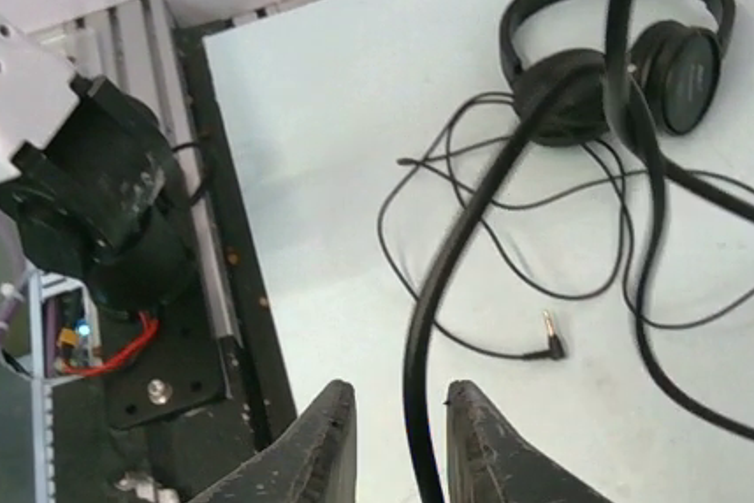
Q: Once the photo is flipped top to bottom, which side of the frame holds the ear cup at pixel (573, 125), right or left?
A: right
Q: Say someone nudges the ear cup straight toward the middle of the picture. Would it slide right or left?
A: left
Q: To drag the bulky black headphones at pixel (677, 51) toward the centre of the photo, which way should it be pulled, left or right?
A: left
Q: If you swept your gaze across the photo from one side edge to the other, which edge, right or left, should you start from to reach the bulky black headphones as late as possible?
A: left
